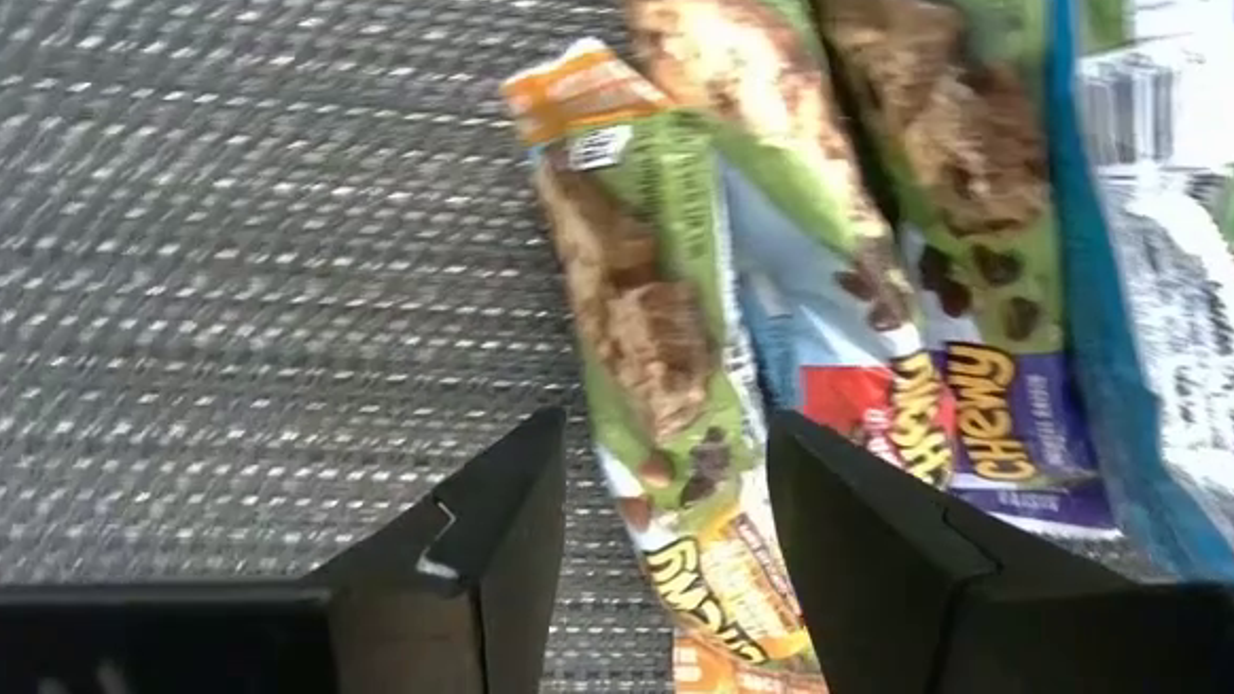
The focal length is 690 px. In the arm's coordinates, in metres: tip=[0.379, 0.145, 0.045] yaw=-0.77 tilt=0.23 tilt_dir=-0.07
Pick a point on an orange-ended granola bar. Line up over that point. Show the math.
Orange-ended granola bar: pixel (654, 357)
Where the gripper would land: (658, 423)
Error right in the image ≈ -0.001 m
Error up in the image ≈ 0.013 m
Image right, in the arm's axes = (cos(yaw), sin(yaw)) = (cos(-0.77), sin(-0.77)) = (0.718, -0.696)
Image up, in the arm's axes = (-sin(yaw), cos(yaw)) = (0.696, 0.718)
Move = error right × image right + error up × image up = -0.001 × (0.718, -0.696) + 0.013 × (0.696, 0.718) = (0.008, 0.010) m
Target = tip + move = (0.379, 0.145) + (0.008, 0.010) = (0.387, 0.155) m
Length of the move = √(0.008² + 0.010²) = 0.013 m
Lined up to begin with (within 0.02 m)? 0.013 < 0.02, so yes
